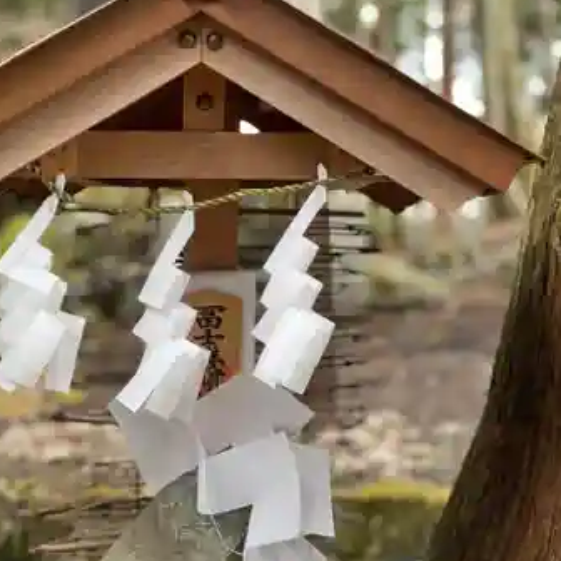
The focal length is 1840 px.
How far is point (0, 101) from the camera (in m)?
2.354
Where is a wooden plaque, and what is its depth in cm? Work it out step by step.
Location: (219, 334)
Opposite edges: (214, 289), (222, 383)
Apparent size = sqrt((222 - 214)**2 + (383 - 289)**2) = 94 px
Actual size ~ 13.4 cm
Depth = focal length * actual size / apparent size = 1840 * 13.4 / 94 = 262.3 cm
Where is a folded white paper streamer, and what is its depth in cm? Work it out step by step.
Location: (34, 311)
Opposite edges: (32, 386), (59, 176)
Apparent size = sqrt((59 - 32)**2 + (386 - 176)**2) = 212 px
Actual size ~ 28.2 cm
Depth = focal length * actual size / apparent size = 1840 * 28.2 / 212 = 244.8 cm
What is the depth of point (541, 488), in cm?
274.3
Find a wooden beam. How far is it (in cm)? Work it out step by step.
Location: (199, 157)
Opposite edges: (49, 157), (359, 161)
Apparent size = sqrt((359 - 49)**2 + (161 - 157)**2) = 310 px
Actual size ~ 42.1 cm
Depth = focal length * actual size / apparent size = 1840 * 42.1 / 310 = 249.9 cm
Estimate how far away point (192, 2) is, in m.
2.357
